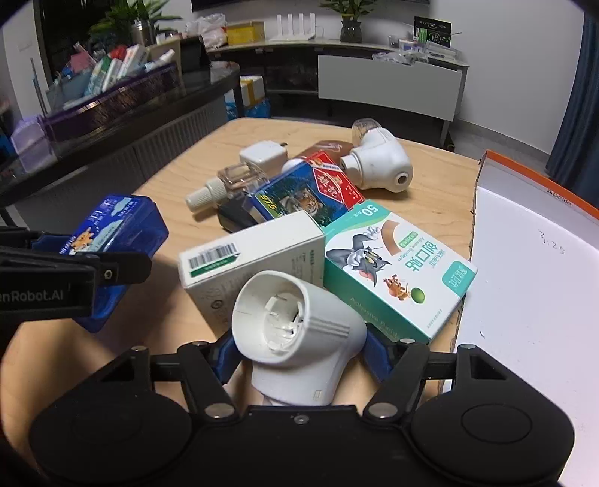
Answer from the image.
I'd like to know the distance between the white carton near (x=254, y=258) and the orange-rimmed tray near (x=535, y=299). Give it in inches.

Estimated: 8.8 inches.

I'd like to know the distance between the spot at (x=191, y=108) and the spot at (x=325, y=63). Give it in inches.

Estimated: 33.1 inches.

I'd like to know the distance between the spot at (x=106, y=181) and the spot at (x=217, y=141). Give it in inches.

Estimated: 9.0 inches.

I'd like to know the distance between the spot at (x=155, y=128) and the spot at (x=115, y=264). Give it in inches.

Estimated: 14.1 inches.

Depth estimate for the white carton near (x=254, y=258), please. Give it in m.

Estimated at 0.133 meters.

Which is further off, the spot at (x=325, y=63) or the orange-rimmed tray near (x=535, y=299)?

The farther one is the spot at (x=325, y=63).

